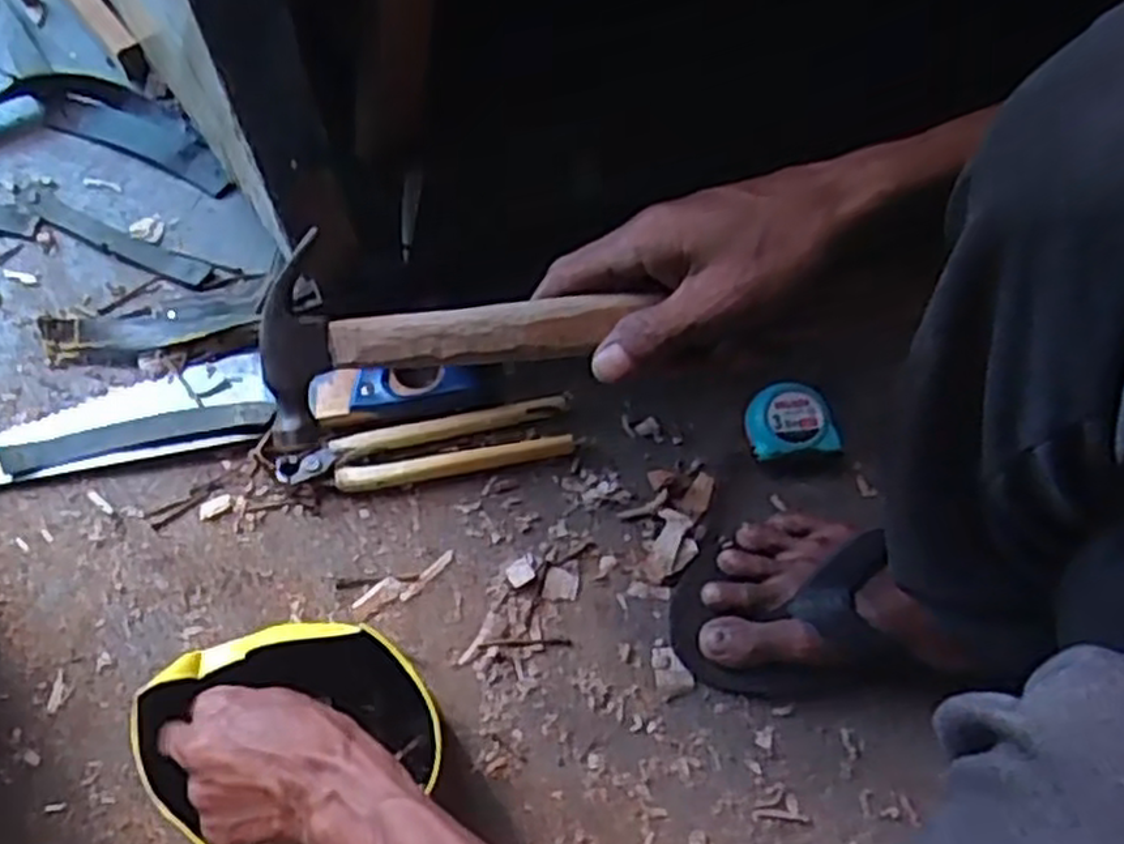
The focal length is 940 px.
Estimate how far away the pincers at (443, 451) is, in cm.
71.7
